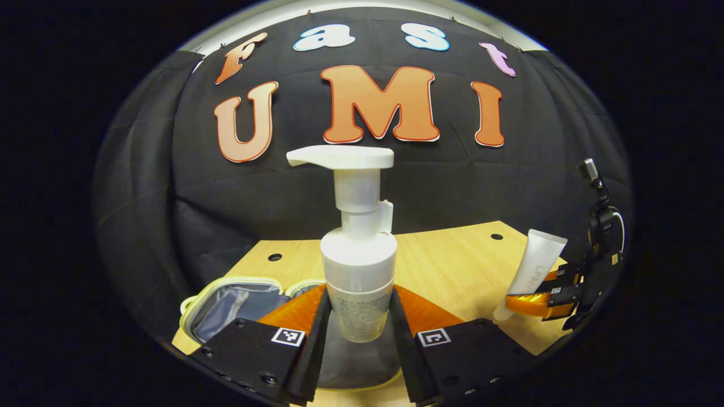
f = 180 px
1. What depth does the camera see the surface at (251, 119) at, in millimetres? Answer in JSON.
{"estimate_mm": 508}
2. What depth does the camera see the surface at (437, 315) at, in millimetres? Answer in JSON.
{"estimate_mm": 84}
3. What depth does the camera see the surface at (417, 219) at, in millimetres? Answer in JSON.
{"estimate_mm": 695}
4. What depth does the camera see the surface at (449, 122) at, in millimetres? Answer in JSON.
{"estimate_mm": 531}
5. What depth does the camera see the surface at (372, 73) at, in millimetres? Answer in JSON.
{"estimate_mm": 454}
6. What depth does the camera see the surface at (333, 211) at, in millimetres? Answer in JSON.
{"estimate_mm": 673}
